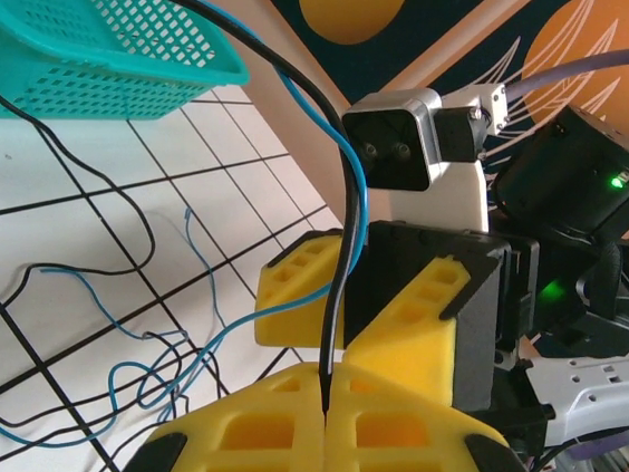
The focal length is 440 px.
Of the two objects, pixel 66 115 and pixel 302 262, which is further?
pixel 66 115

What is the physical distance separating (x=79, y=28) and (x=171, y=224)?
0.24 metres

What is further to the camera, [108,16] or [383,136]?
[108,16]

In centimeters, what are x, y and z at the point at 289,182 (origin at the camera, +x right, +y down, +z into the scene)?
(-3.6, -7.7, 63.3)

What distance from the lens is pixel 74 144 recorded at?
1.178ft

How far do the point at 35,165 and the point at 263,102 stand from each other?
47.8 cm

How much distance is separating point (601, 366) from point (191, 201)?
1.320 feet

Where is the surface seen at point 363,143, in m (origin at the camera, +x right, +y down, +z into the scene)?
(0.022, -0.042, 0.199)

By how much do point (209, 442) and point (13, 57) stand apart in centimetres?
28.8

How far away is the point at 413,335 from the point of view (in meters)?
0.14

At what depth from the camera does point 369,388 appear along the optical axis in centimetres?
8.0

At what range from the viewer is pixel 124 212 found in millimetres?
361

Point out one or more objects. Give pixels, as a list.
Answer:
- black cable (339, 291)

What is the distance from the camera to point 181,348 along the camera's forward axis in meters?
0.33

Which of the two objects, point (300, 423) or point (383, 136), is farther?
point (383, 136)

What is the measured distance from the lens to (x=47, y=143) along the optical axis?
339 mm

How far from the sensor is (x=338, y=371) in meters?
0.09

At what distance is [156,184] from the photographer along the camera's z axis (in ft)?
1.34
